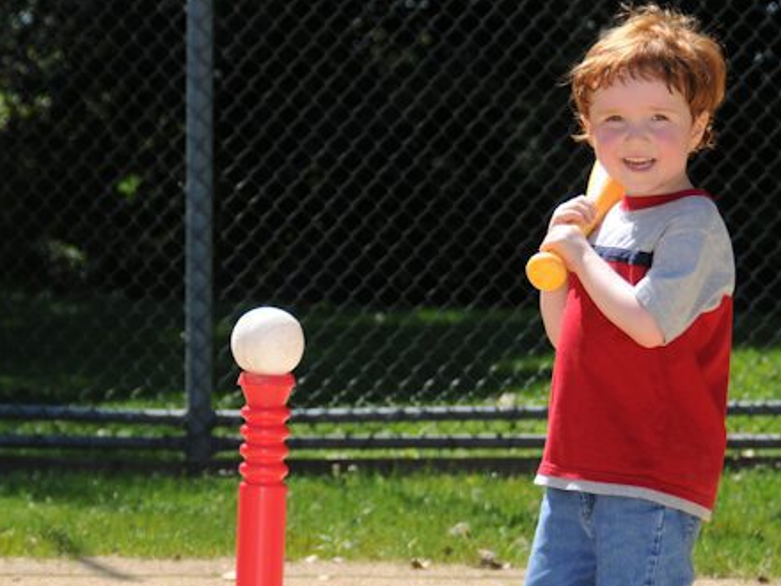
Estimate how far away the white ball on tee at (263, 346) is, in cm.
718.7
